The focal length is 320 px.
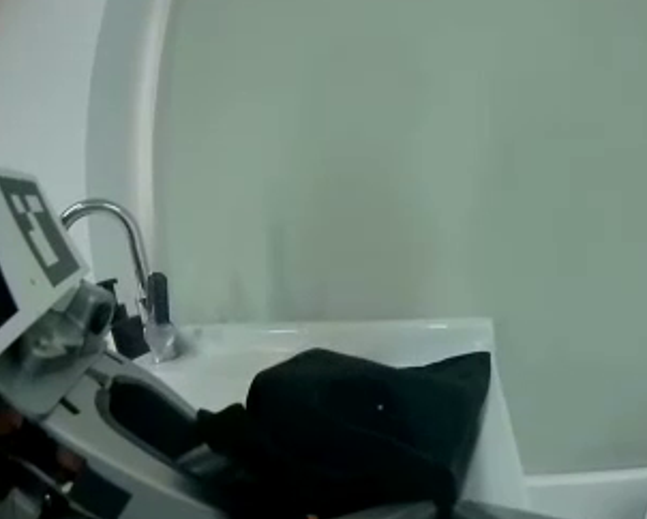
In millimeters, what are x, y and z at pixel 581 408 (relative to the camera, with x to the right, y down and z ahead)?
(476, 268, 430)

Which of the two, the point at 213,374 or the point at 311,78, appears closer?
the point at 213,374

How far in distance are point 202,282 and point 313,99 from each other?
43.2cm

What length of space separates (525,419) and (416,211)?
1.468 feet

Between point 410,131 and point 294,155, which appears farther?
point 294,155

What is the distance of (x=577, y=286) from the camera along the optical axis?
43.7cm

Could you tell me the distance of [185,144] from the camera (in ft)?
2.451

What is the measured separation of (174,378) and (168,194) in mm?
459

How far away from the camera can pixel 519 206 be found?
1.562ft

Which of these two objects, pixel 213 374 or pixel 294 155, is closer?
pixel 213 374

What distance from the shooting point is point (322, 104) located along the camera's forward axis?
0.608 meters

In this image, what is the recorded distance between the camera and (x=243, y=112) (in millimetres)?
679

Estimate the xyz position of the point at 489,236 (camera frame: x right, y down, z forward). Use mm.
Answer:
(270, -48, 498)

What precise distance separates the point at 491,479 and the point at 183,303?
76.1 centimetres

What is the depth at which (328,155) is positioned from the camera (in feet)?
1.991

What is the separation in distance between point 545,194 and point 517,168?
0.064m

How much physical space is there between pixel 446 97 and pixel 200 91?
0.517 metres

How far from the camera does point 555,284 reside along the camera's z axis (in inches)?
17.83

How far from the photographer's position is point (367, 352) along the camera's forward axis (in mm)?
433

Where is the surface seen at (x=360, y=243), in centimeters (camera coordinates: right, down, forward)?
(6.5, -2.9, 59.1)

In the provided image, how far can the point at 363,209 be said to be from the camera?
0.586 metres
